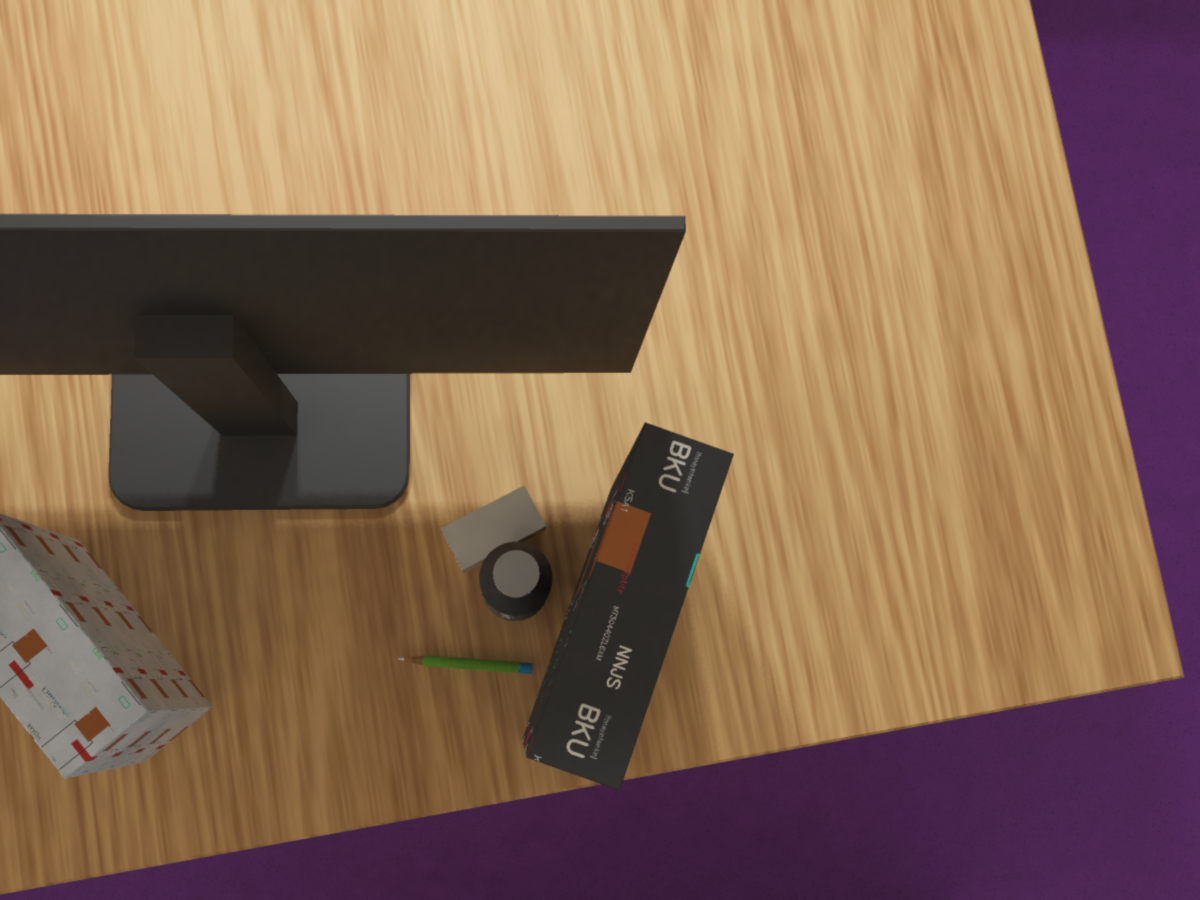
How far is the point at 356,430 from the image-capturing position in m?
1.13

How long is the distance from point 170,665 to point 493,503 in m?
0.26

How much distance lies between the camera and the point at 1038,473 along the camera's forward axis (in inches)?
46.07

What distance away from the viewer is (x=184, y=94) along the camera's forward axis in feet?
3.86

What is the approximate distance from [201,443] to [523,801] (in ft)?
3.23

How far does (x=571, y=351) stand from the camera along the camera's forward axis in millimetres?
984

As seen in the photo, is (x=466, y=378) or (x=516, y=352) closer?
(x=516, y=352)

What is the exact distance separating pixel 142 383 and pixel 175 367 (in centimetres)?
25.9

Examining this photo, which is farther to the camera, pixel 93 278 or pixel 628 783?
pixel 628 783

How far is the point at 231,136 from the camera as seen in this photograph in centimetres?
117.3

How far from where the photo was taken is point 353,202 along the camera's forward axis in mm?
1171

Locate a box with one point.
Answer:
[626,606]

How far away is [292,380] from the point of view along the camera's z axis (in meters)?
1.14

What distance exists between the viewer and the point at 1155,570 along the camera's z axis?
1.16 m

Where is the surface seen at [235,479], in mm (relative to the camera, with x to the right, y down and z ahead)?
(-269, 22, 1123)

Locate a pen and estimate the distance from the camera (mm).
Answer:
(471,664), 1114 mm

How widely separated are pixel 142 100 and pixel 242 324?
0.37m

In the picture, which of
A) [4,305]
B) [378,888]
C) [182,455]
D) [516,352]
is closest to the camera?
[4,305]

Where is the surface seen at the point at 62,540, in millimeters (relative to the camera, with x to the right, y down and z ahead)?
(-374, 63, 1060)
